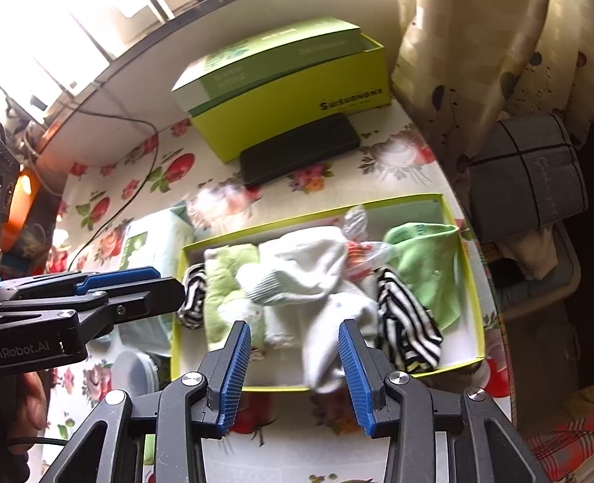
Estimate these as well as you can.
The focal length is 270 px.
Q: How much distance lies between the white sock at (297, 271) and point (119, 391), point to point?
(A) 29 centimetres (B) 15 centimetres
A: (B) 15 centimetres
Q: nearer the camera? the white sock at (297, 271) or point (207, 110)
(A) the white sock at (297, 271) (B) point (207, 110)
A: (A) the white sock at (297, 271)
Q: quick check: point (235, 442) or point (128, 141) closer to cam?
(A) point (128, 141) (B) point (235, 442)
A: (B) point (235, 442)
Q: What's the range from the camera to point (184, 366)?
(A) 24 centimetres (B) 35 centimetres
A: (A) 24 centimetres
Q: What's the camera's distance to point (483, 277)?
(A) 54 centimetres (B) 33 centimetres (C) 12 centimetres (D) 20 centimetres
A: (D) 20 centimetres
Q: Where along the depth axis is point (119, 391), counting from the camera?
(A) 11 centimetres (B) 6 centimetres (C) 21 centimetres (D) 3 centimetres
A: (B) 6 centimetres
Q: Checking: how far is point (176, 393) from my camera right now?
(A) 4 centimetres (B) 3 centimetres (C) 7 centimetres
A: (C) 7 centimetres
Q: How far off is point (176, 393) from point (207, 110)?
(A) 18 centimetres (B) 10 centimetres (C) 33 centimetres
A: (C) 33 centimetres
